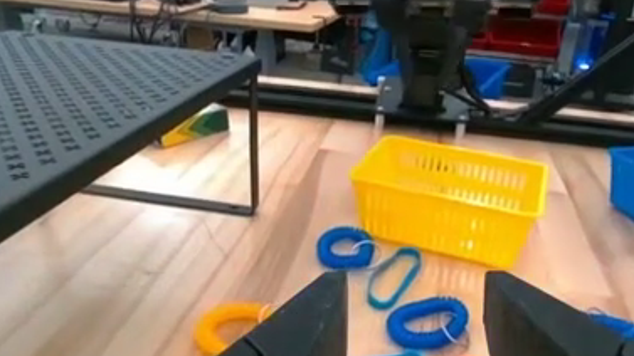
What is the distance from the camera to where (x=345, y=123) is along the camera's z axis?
0.733 meters

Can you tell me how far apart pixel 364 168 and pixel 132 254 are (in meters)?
0.196

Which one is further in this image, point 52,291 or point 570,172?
point 570,172

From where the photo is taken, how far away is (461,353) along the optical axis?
0.329 metres

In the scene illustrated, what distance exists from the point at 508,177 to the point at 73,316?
14.61 inches

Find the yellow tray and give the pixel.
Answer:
(453,198)

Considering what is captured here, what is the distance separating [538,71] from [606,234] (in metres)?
3.687

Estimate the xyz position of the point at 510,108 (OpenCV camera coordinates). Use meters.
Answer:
(0.283, -0.102, 0.776)

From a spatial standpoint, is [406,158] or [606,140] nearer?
[406,158]

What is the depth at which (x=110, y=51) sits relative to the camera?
436 mm

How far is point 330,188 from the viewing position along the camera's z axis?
54.2 cm

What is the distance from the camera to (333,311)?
3.42 inches

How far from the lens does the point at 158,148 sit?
623 millimetres

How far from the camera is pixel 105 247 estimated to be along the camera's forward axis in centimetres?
43.5

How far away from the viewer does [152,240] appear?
44.6cm

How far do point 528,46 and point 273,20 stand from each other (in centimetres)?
253.4

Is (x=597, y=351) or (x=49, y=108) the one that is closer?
(x=597, y=351)

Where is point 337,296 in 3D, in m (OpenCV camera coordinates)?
(0.004, 0.020, 0.092)
